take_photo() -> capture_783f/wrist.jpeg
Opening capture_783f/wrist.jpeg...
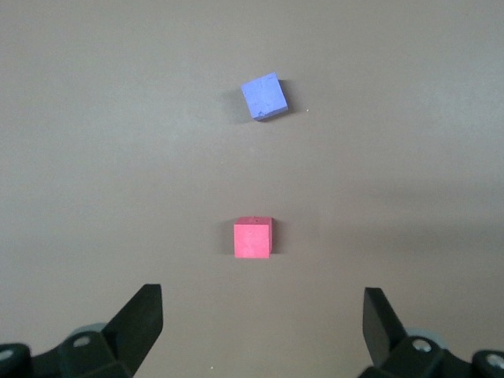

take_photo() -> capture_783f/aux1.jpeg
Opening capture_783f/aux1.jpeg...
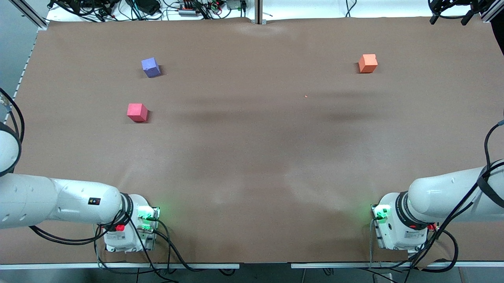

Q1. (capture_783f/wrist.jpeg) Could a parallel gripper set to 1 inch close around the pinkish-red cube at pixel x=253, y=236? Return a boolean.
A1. false

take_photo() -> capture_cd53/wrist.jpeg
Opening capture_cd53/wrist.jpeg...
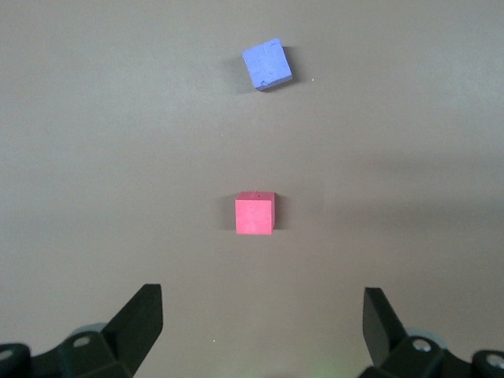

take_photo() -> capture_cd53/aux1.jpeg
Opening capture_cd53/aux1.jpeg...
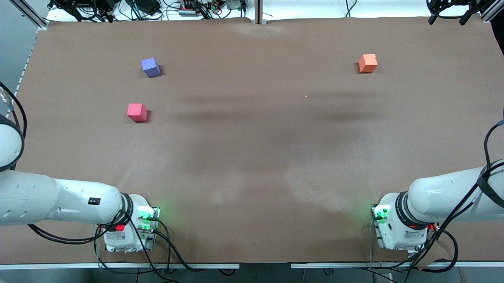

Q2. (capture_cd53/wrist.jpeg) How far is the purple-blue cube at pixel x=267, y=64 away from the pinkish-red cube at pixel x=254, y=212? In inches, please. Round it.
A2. approx. 9 inches

